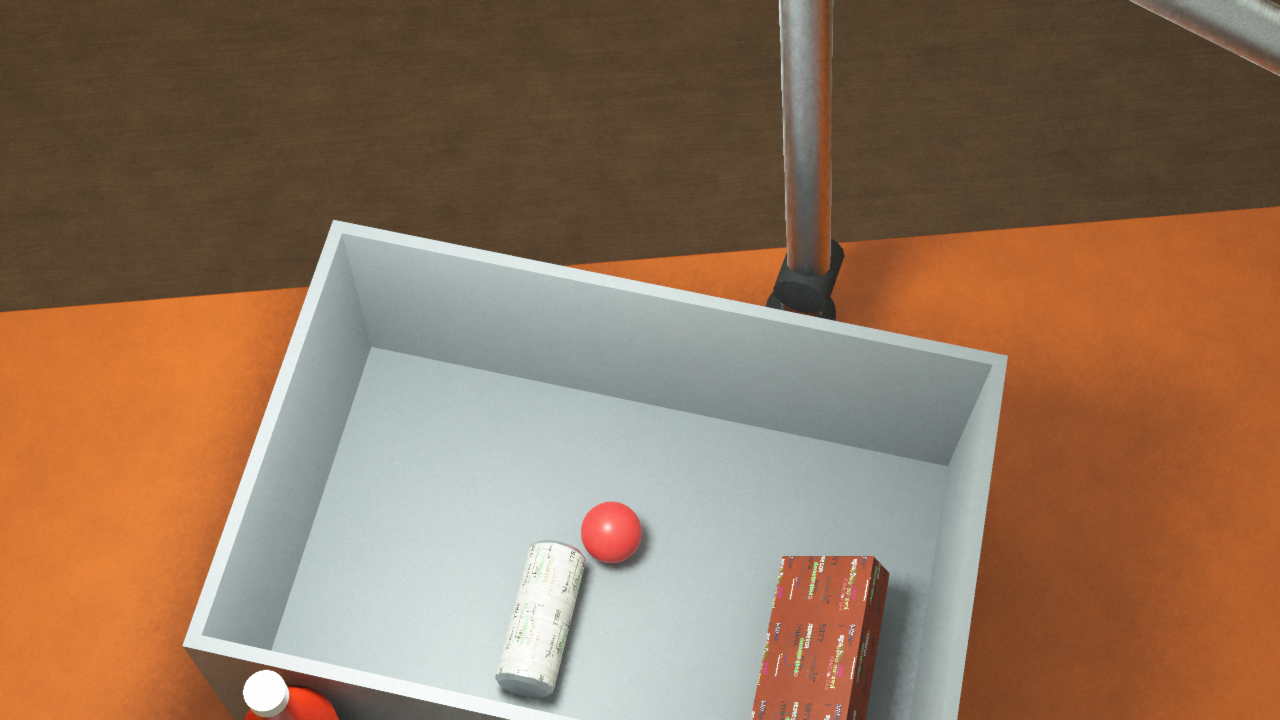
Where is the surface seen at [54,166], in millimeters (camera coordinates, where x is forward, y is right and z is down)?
(2554, -860, -284)

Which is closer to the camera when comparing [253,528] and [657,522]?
[253,528]

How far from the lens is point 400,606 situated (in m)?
1.603

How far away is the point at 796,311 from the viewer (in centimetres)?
168.1

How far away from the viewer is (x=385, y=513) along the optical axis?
5.394 ft

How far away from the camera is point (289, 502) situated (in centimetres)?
154.0

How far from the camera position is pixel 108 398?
5.566 feet

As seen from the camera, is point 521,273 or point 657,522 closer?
point 521,273

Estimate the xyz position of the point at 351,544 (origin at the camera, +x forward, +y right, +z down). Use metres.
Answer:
(1.629, -0.270, 0.173)

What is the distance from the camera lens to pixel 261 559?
148.8cm

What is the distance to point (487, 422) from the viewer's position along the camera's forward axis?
5.541ft

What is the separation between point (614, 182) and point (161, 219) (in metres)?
0.659

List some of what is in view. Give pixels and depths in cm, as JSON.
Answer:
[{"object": "ball", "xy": [611, 532], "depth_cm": 158.1}]

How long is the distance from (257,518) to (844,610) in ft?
1.689

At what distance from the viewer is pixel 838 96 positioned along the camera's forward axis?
8.653 feet

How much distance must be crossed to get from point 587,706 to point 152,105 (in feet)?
4.680

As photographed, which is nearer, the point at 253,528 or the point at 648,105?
the point at 253,528

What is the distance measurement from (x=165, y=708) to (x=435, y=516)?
297 mm
